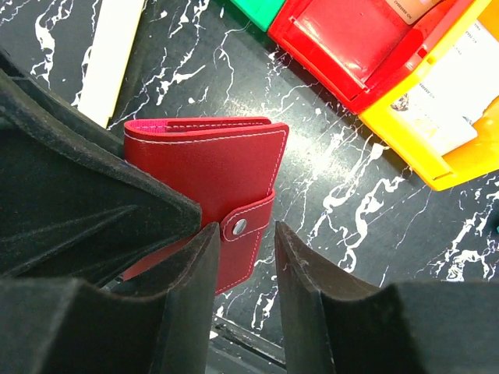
Operator: Left or right of the gripper: the yellow bin at column 475, row 159?
Robot: right
Operator: What forward distance along the tool axis separates the fingertips from the yellow bin at column 475, row 159?
Robot: 13cm
